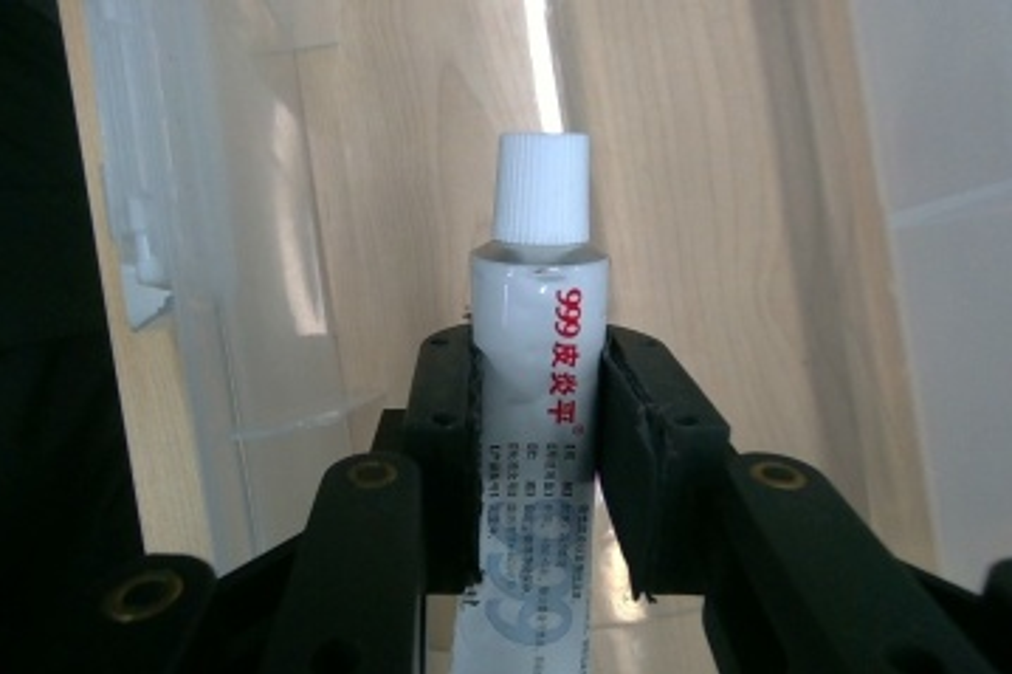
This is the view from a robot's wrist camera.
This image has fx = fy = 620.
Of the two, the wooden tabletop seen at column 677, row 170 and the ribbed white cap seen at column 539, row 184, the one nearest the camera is the ribbed white cap.
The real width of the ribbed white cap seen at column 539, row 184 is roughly 1.4cm.
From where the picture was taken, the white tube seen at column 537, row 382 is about 9.0cm away.
